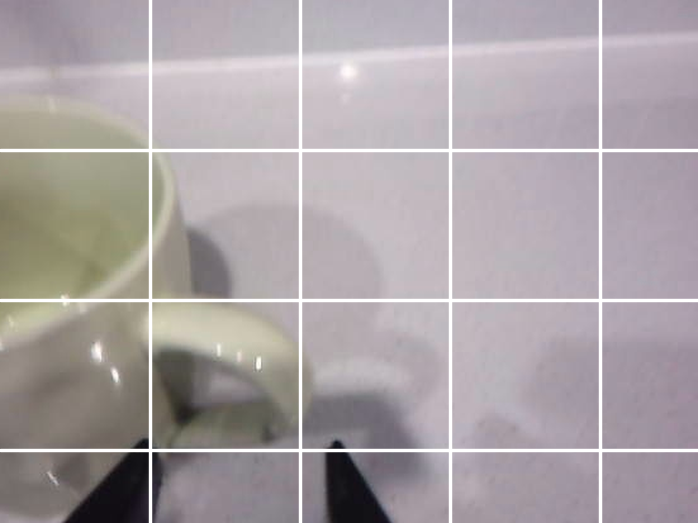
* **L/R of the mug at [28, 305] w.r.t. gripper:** left
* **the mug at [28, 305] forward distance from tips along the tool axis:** 10.0 centimetres
